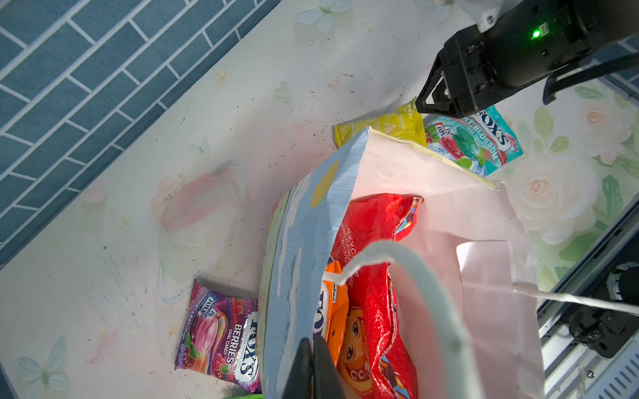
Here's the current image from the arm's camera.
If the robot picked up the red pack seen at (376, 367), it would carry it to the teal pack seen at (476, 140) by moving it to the right in the frame.
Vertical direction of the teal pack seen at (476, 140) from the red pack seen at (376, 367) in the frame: up
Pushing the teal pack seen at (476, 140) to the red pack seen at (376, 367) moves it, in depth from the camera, closer
